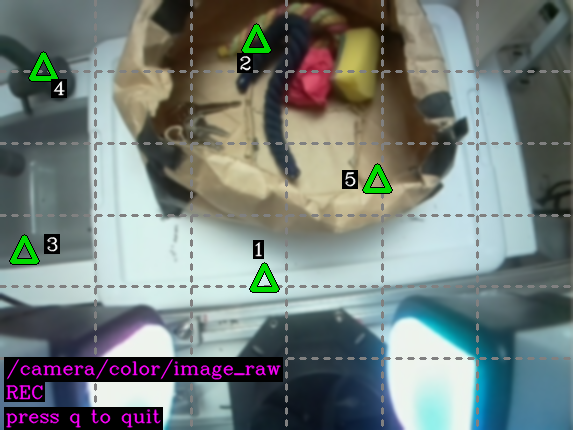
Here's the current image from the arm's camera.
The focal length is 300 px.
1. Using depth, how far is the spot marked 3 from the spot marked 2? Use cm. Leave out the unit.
36
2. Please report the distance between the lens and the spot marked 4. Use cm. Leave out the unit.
30
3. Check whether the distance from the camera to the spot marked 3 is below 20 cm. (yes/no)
no
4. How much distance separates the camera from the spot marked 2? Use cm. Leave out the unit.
27
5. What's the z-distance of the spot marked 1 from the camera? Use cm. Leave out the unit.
30
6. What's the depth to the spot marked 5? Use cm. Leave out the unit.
28
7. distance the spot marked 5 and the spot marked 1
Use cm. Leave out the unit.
15
